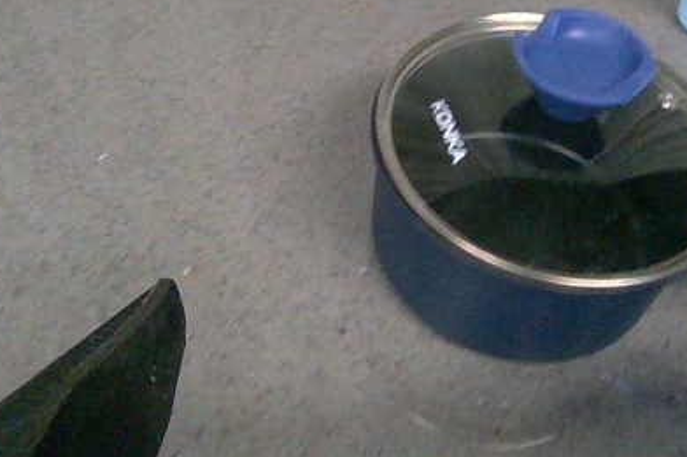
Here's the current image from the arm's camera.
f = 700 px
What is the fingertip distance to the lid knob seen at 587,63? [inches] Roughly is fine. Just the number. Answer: 9
